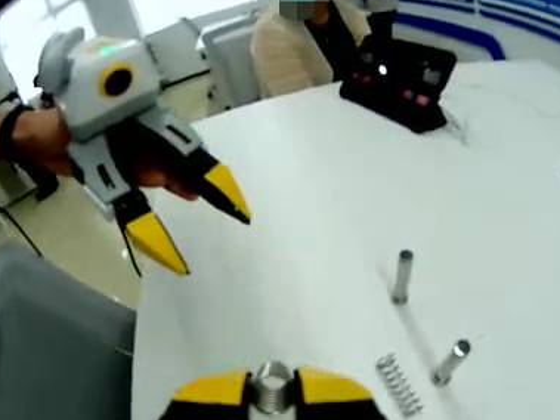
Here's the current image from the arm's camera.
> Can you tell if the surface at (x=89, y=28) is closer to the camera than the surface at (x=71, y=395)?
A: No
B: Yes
A
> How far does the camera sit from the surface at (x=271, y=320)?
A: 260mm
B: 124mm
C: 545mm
A
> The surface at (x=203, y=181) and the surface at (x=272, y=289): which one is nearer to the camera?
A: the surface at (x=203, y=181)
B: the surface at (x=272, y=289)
A
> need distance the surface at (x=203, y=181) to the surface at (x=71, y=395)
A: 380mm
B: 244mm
B
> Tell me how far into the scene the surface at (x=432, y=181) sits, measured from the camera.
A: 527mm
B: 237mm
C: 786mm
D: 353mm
D
